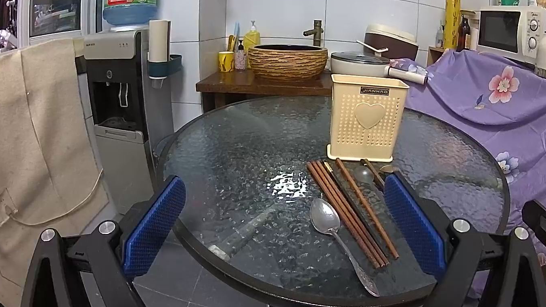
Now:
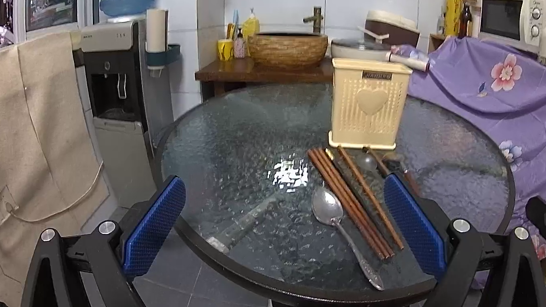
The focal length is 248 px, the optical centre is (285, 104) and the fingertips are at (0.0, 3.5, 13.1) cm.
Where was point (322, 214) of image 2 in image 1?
[319, 224]
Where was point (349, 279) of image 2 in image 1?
[346, 286]
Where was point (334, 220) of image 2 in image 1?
[332, 230]
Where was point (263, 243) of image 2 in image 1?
[263, 251]
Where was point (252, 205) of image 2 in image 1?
[252, 215]
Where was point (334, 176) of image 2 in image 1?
[332, 188]
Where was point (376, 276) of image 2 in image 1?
[372, 284]
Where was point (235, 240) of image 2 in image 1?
[236, 248]
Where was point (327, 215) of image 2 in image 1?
[325, 225]
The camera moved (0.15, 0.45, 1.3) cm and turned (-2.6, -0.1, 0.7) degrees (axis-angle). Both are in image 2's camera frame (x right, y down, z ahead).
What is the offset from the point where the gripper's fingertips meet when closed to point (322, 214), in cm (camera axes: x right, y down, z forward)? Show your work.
Same point in image 1: (319, 224)
Lens distortion: too large to triangulate
Depth: about 28.1 cm
Right of the camera: about 4.5 cm
Down from the camera: about 13.5 cm
Offset = (right, down, depth) - fingertips = (4.5, 13.5, 28.1) - (0.0, 3.5, 13.1) = (4.5, 10.0, 15.0) cm
Between the fingers? no
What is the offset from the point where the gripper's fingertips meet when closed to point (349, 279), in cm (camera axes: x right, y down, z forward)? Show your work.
Same point in image 1: (346, 286)
Lens distortion: too large to triangulate
Depth: about 20.1 cm
Right of the camera: about 6.6 cm
Down from the camera: about 17.9 cm
Offset = (right, down, depth) - fingertips = (6.6, 17.9, 20.1) - (0.0, 3.5, 13.1) = (6.6, 14.4, 7.0) cm
Between the fingers? no
